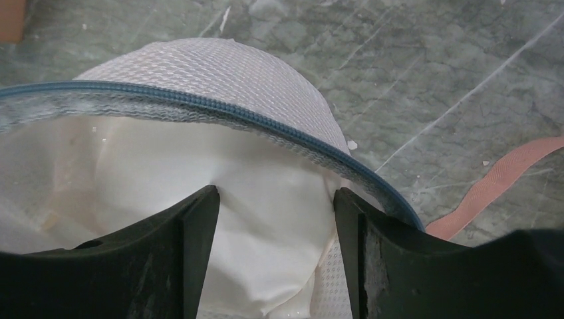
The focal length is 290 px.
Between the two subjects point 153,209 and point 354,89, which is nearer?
point 153,209

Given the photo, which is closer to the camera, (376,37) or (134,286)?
(134,286)

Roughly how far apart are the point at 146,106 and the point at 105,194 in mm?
96

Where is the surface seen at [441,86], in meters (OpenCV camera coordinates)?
(0.106, -0.049, 0.197)

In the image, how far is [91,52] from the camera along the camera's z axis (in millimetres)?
207

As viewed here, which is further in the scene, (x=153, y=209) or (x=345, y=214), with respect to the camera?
(x=153, y=209)

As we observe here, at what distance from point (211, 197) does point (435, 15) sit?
0.589 feet

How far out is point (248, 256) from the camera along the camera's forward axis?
0.171 m

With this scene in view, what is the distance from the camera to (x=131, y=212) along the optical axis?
0.522ft

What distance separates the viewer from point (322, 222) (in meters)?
0.162

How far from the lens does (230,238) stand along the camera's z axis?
0.551 feet

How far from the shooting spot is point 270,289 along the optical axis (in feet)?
0.577

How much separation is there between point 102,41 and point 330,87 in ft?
0.546

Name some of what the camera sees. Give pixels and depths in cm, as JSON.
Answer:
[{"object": "white bra", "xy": [266, 212], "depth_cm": 16.2}]

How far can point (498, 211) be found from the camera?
0.711 feet

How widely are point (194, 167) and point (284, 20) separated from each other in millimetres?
115

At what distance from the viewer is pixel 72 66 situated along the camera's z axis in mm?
211

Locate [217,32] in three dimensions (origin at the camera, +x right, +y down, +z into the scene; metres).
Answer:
(-0.048, -0.086, 0.198)
